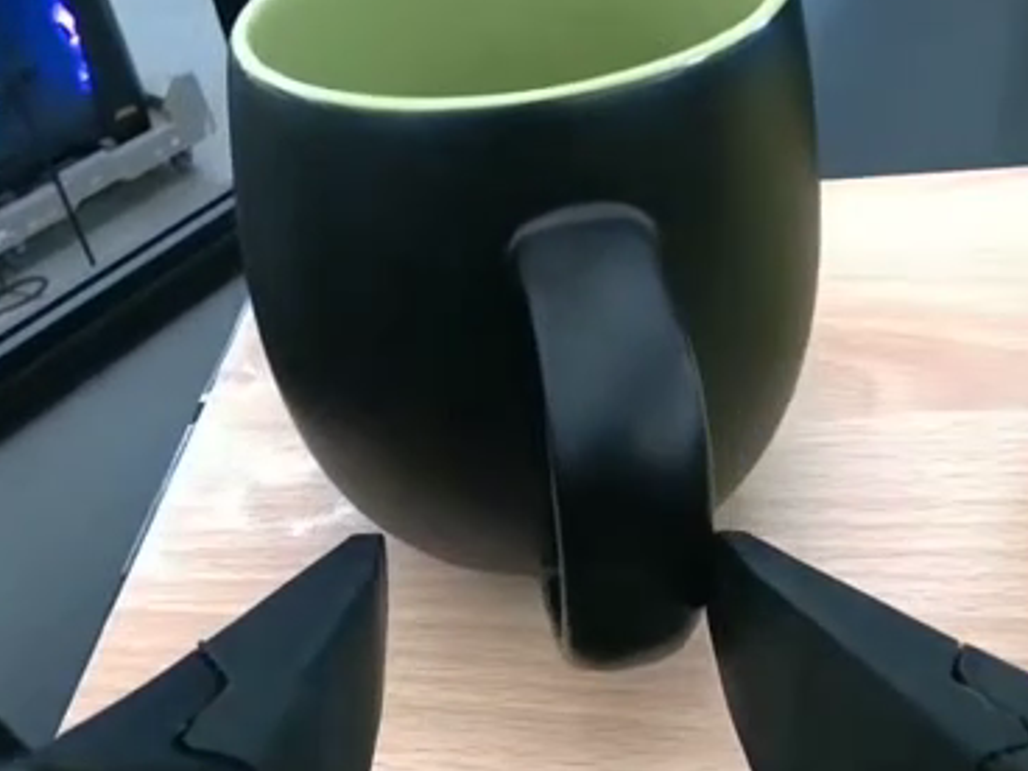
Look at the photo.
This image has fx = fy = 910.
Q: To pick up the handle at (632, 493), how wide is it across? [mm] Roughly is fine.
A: 17 mm
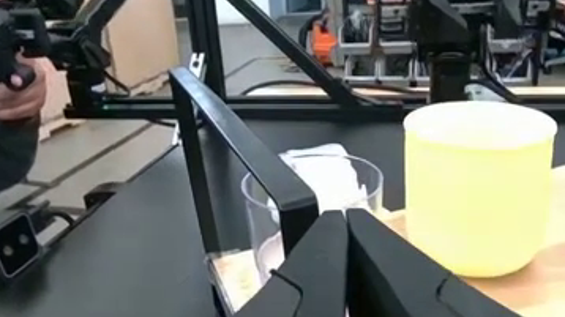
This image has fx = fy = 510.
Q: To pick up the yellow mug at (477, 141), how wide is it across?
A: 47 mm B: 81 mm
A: B
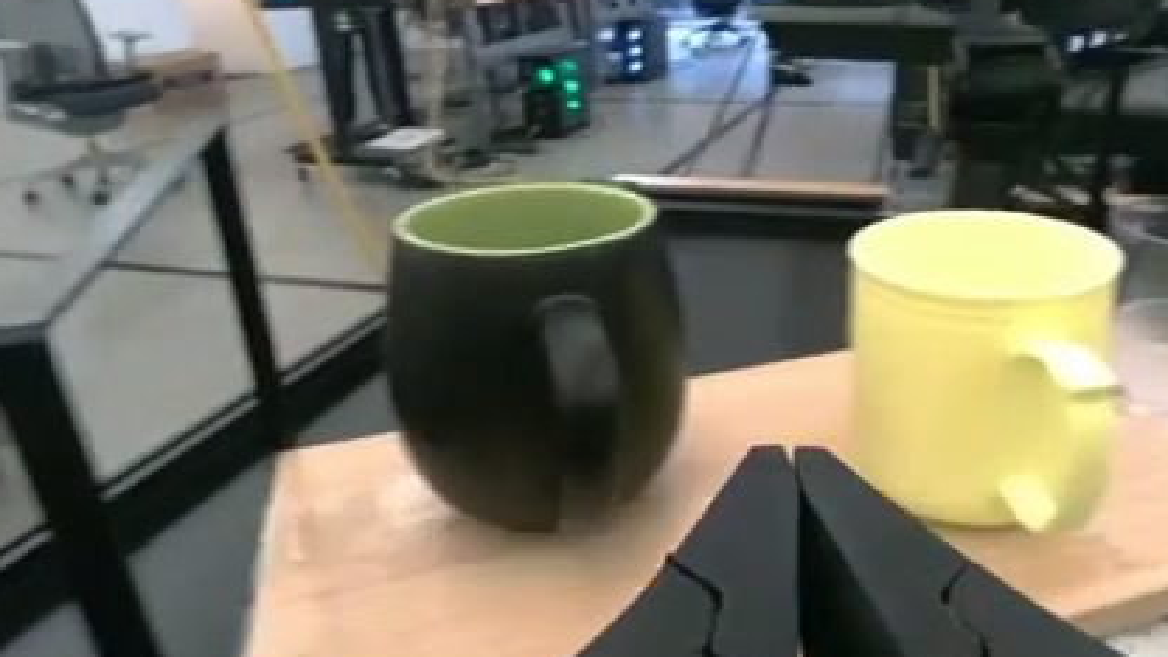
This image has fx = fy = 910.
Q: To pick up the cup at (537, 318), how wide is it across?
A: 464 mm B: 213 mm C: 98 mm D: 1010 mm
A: C
